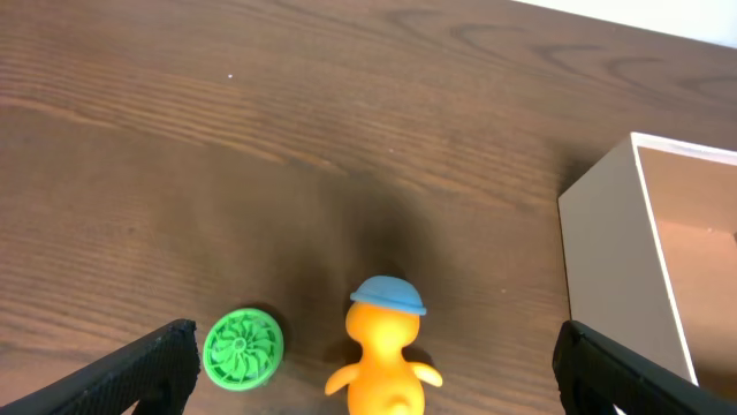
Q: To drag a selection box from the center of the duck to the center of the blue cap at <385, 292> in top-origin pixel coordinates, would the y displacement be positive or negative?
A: negative
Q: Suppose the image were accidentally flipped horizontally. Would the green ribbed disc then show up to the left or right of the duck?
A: right
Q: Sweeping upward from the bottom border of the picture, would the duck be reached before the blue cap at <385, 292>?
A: yes
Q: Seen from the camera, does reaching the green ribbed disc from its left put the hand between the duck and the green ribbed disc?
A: no
